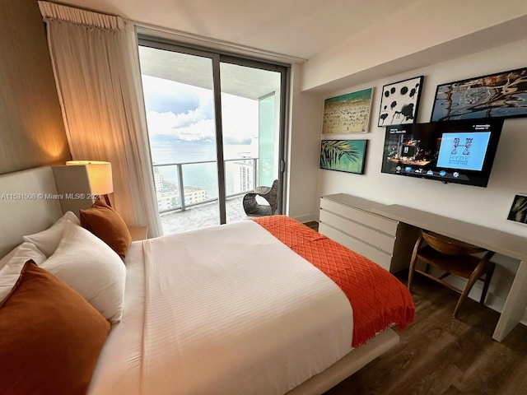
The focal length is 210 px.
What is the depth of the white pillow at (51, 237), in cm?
116.7
